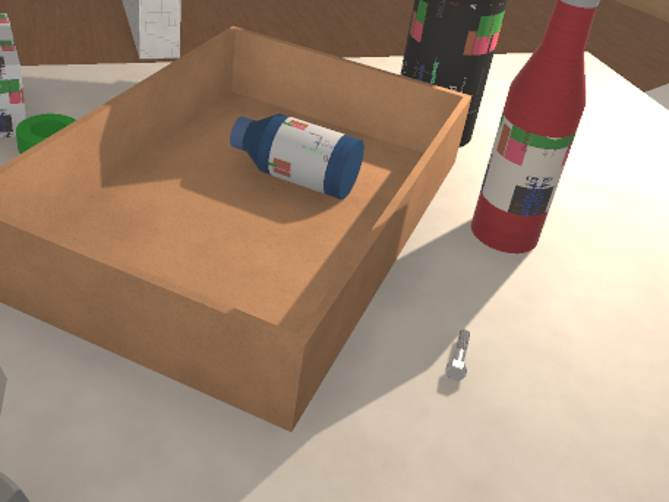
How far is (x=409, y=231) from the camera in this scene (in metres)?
0.65

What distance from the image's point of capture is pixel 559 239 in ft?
2.26

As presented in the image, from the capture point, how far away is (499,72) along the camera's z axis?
3.164 feet

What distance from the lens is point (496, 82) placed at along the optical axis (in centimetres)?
93.8

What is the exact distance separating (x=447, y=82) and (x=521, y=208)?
17.4 cm

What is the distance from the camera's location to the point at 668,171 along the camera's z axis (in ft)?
2.67

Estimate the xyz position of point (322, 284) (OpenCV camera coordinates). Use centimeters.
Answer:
(-0.9, 2.5, 59.3)

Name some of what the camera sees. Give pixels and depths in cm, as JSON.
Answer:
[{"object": "bottle", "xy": [300, 152], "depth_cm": 65.8}]

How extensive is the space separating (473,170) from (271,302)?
0.29 m

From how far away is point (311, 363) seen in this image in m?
0.47

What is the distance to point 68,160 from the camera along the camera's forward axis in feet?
1.95

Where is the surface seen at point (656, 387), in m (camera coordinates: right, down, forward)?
(0.229, 0.096, 0.558)

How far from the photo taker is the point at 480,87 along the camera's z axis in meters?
0.76
